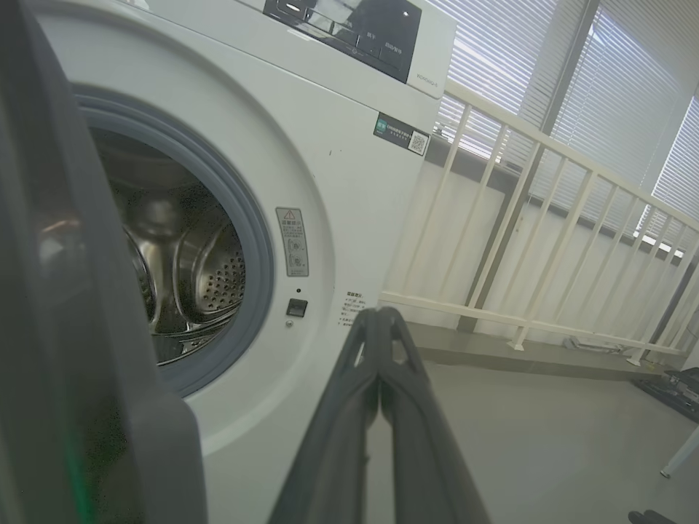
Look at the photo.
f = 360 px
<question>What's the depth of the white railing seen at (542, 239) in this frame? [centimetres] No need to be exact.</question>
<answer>135</answer>
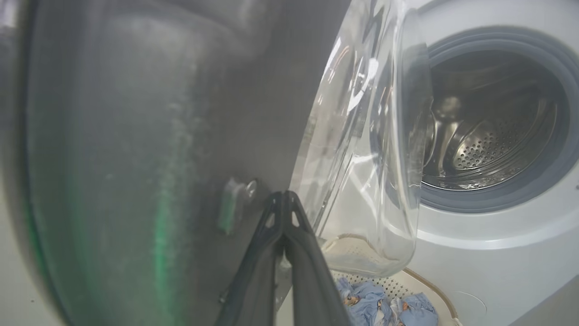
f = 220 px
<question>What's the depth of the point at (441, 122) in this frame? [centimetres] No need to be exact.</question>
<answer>65</answer>
